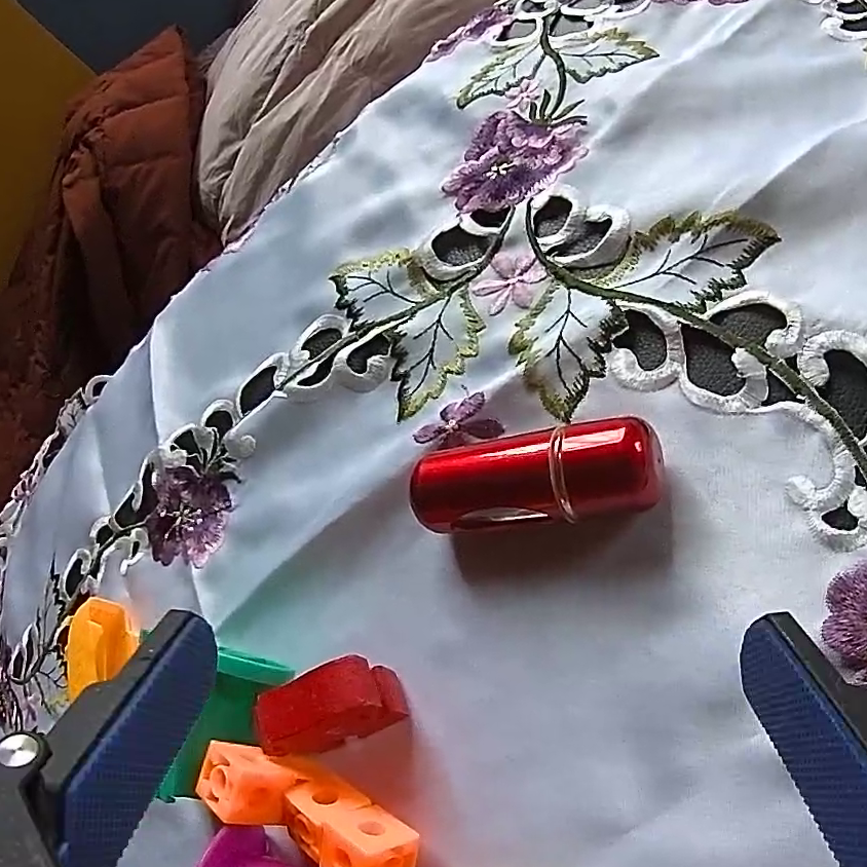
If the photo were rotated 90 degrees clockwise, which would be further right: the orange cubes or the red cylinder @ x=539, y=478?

the red cylinder

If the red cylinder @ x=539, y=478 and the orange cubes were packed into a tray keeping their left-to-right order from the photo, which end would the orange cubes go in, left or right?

left

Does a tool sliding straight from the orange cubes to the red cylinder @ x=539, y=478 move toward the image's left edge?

no

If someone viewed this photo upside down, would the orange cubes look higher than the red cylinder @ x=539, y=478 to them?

yes

